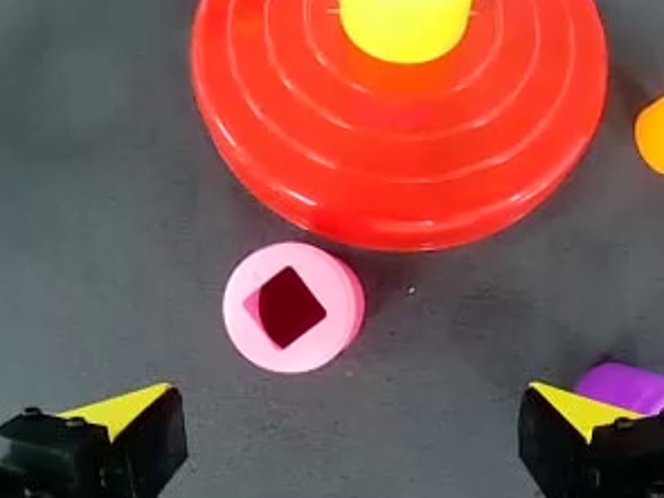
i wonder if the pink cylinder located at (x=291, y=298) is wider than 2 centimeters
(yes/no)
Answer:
yes
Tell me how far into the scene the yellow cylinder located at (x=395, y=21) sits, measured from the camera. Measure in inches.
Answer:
5.5 inches
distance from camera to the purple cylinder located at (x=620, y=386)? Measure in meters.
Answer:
0.140 meters
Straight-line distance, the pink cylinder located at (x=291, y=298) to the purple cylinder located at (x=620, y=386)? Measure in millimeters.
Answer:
113 millimeters
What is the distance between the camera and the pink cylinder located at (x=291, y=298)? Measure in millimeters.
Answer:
123 millimeters
